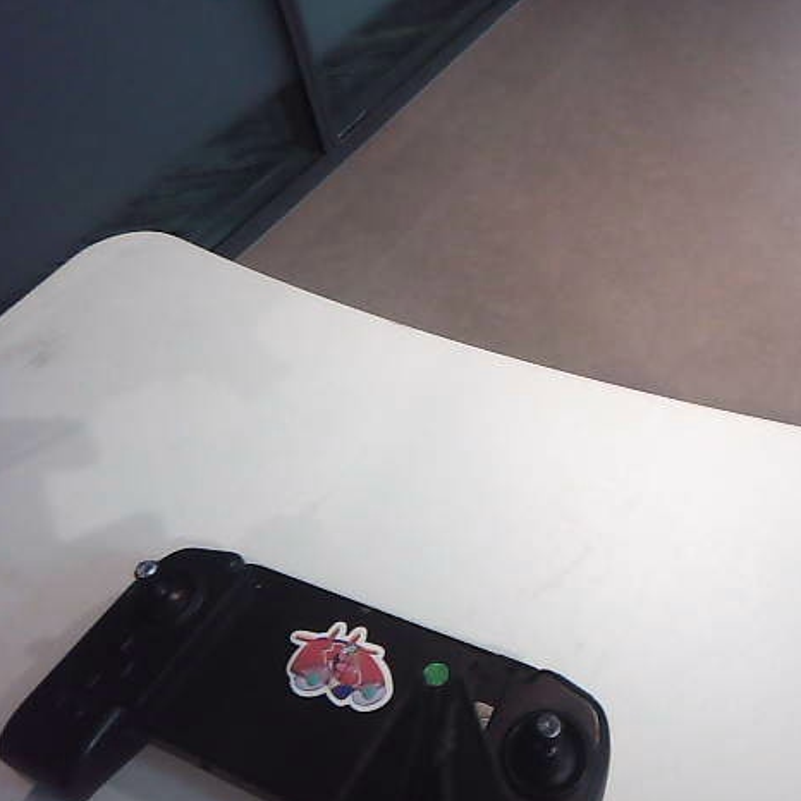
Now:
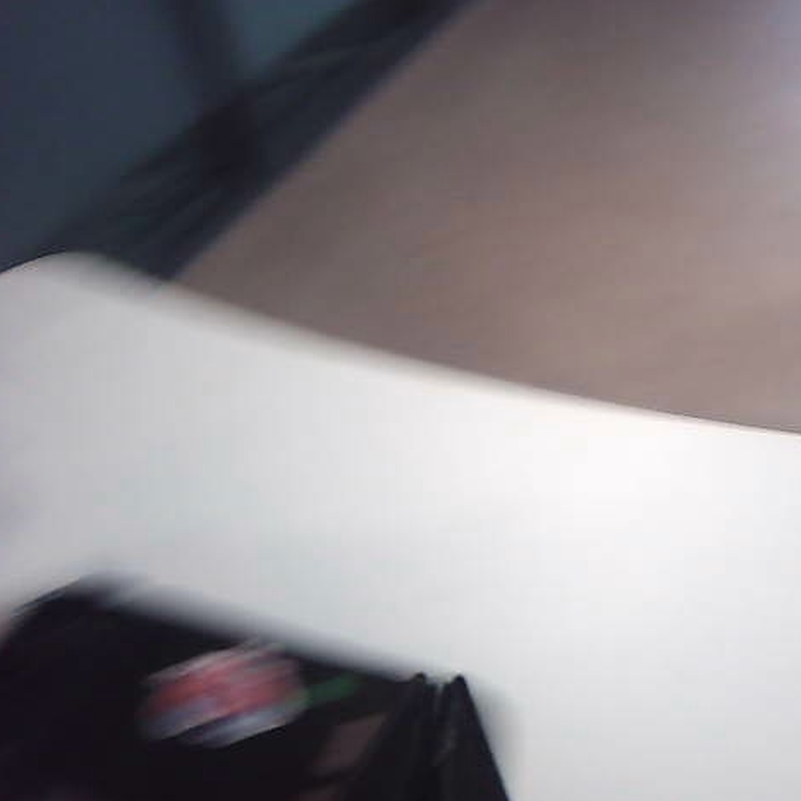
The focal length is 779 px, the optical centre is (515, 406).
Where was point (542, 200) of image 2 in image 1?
[606, 185]
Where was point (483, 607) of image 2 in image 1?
[581, 599]
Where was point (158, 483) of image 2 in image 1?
[257, 457]
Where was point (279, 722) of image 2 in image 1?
[390, 701]
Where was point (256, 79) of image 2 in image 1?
[326, 55]
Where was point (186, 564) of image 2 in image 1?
[286, 538]
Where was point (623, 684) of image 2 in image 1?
[725, 687]
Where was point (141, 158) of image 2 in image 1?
[213, 131]
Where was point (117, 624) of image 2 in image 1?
[227, 595]
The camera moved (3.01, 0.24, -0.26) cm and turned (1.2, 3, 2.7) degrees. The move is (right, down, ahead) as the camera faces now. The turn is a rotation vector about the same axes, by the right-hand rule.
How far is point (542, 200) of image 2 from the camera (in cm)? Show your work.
Same point in image 1: (606, 185)
Lens distortion: small
Corrected for the turn = (606, 185) rotated by (-1.2, -3, -2.7) degrees = (554, 200)
Parallax in x = 554 - 542 = 12 px
Pixels from centre = 554 - 515 = 39 px
Depth = (focal length * move right - pixels from centre * move ahead) / parallax = (779 * 3.01 - 39 * (-0.26)) / 12 = (2344.79 - (-10.14)) / 12 = 2354.93 / 12 = 196.2 cm
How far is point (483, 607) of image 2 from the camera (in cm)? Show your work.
Same point in image 1: (581, 599)
Lens distortion: small
Corrected for the turn = (581, 599) rotated by (-1.2, -3, -2.7) degrees = (550, 613)
Parallax in x = 550 - 483 = 67 px
Pixels from centre = 550 - 515 = 35 px
Depth = (focal length * move right - pixels from centre * move ahead) / parallax = (779 * 3.01 - 35 * (-0.26)) / 67 = (2344.79 - (-9.1)) / 67 = 2353.89 / 67 = 35.1 cm
